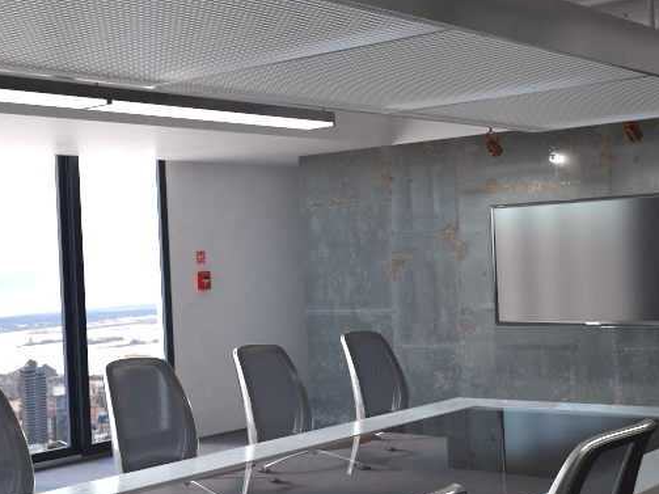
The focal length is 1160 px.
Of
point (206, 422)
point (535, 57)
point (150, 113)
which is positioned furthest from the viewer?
point (206, 422)

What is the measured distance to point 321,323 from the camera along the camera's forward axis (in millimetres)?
10524

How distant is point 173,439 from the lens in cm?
544

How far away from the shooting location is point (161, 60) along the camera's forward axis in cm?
403

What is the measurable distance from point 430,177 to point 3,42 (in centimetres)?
657

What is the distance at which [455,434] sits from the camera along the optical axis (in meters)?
5.52

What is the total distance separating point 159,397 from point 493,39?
7.91ft

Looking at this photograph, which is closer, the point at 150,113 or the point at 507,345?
the point at 150,113

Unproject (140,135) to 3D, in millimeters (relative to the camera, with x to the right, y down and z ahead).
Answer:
(-1351, -800, 8250)

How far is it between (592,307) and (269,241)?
12.3 feet

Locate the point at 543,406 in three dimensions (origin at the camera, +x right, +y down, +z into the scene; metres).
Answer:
(1.13, 0.86, 6.36)

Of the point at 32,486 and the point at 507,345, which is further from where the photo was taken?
the point at 507,345

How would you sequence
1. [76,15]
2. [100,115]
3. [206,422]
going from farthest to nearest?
[206,422] > [100,115] > [76,15]

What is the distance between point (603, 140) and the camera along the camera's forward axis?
8966 millimetres

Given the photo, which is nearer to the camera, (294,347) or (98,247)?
(98,247)

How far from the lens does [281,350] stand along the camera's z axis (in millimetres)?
6189

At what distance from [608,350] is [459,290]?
1323 millimetres

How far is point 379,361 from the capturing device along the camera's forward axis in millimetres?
6821

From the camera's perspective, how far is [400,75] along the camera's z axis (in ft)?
15.5

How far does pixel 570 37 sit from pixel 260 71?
1.13 metres

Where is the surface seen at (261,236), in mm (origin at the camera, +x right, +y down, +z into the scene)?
(-679, -104, 11527)

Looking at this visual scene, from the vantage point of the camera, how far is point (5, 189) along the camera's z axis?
9082 millimetres

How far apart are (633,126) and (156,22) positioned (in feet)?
17.8
